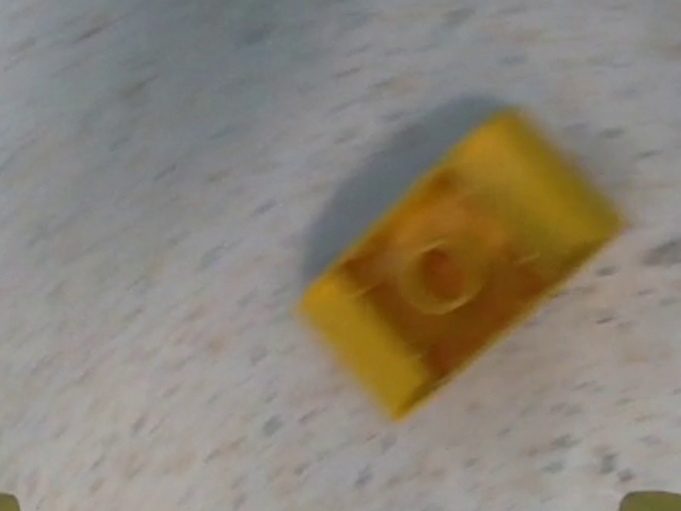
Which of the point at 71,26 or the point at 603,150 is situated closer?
the point at 603,150

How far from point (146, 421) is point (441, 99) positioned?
103 millimetres

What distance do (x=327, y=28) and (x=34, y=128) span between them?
0.259 feet

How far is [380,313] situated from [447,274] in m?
0.015

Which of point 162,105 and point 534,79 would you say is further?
point 162,105

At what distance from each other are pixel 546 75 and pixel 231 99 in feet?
0.226

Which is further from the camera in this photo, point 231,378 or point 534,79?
point 231,378

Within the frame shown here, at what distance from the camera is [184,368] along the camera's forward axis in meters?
0.183

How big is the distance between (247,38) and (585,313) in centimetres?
9.5

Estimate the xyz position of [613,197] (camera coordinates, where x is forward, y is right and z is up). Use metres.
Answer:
(0.156, 0.054, 0.012)

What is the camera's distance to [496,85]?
0.160 meters

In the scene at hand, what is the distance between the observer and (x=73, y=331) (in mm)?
190

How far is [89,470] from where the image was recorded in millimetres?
192

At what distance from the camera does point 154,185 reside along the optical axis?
182mm

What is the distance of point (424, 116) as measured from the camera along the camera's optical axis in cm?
16.4

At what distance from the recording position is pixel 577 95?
15.6 centimetres

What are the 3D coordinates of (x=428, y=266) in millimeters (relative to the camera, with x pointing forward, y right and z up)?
(145, 16, -2)

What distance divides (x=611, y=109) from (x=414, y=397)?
0.069 meters

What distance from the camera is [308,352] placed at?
0.572 feet

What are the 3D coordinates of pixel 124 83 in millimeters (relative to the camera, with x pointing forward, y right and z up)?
(182, -52, 41)

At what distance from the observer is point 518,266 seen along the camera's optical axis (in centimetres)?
14.1
